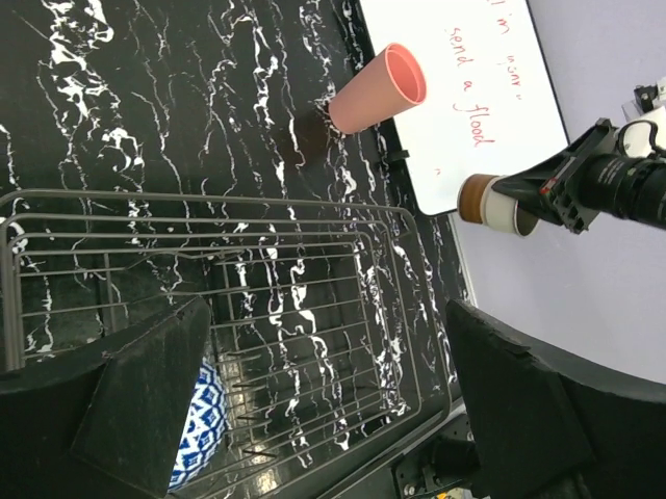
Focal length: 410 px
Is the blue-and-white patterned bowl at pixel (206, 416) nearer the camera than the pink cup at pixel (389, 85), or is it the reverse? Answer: The blue-and-white patterned bowl.
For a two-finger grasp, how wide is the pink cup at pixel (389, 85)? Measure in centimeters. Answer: 7.7 centimeters.
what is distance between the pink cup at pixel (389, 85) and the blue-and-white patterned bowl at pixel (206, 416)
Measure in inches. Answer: 17.1 inches.
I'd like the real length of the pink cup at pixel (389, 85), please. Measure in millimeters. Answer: 143 millimeters.
